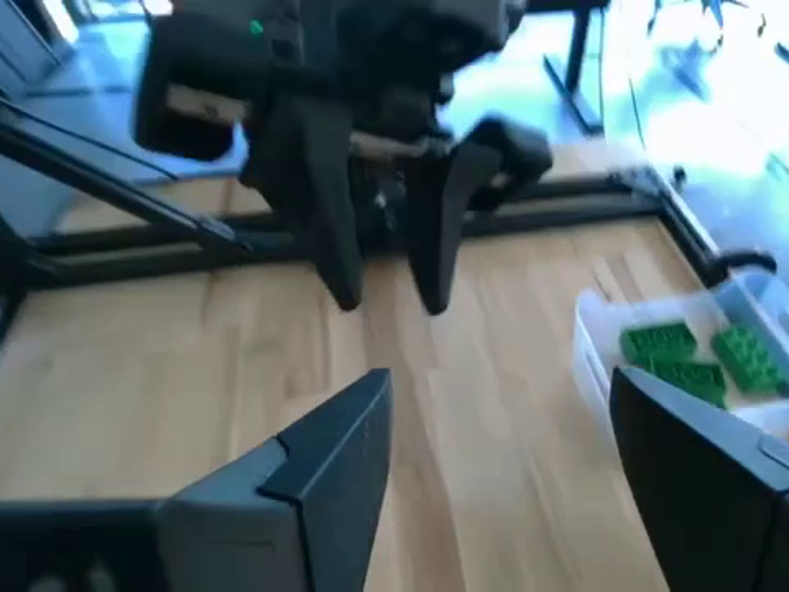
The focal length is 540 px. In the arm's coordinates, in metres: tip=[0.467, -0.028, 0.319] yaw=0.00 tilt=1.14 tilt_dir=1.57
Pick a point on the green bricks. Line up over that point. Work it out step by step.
Green bricks: at (686, 349)
Going straight down, the gripper lands: below the image
Gap right in the image ≈ 0.201 m
Gap up in the image ≈ 0.251 m
Image right, in the arm's axes = (cos(yaw), sin(yaw)) = (cos(0.00), sin(0.00)) = (1.000, 0.000)
Image up, in the arm's axes = (-sin(yaw), cos(yaw)) = (0.000, 1.000)
Move = gap right × image right + gap up × image up = 0.201 × (1.000, 0.000) + 0.251 × (0.000, 1.000) = (0.201, 0.251) m
Goal = tip + move = (0.467, -0.028) + (0.201, 0.251) = (0.668, 0.223) m
Length of the move = √(0.201² + 0.251²) = 0.322 m
Lined up before the move (within 0.02 m)? 0.322 ≥ 0.02, so no
